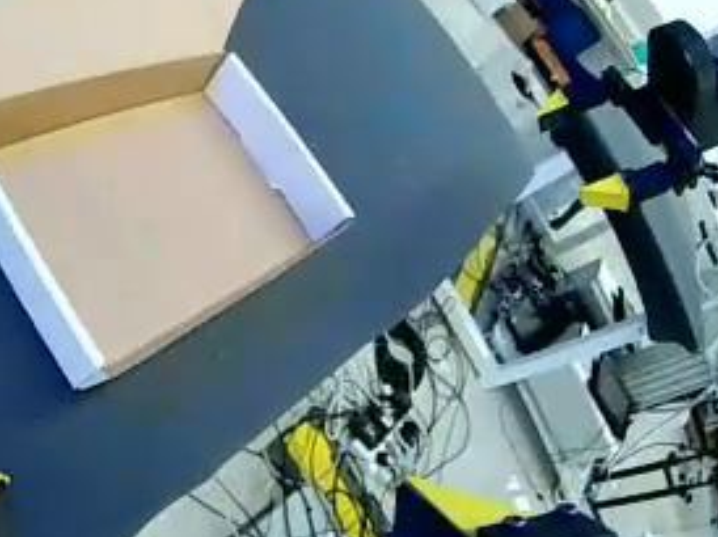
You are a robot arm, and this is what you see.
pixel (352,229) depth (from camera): 41 cm
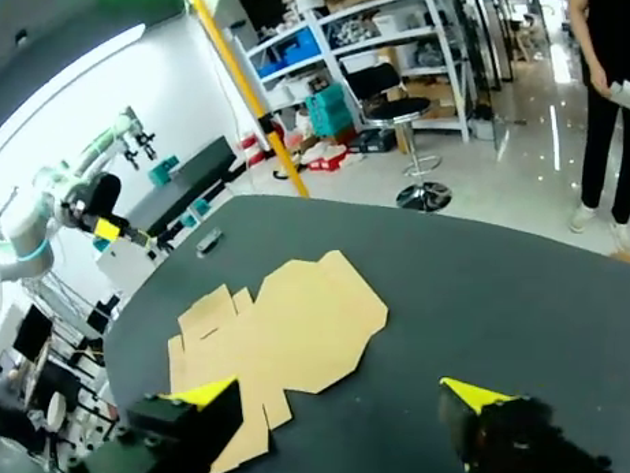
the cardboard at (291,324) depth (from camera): 43 cm
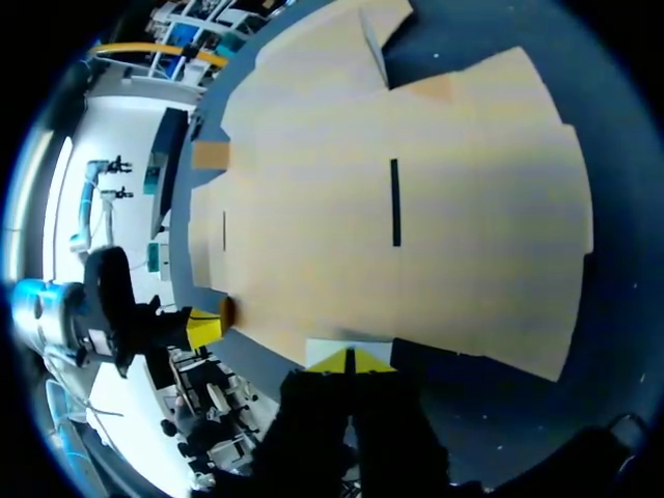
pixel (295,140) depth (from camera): 14 cm
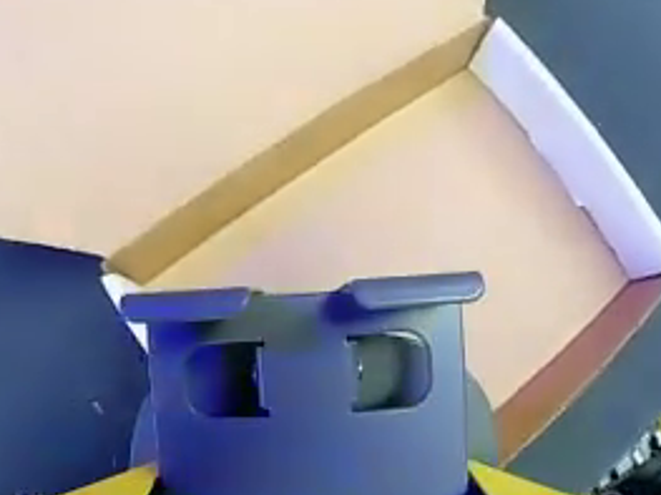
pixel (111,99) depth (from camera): 17 cm
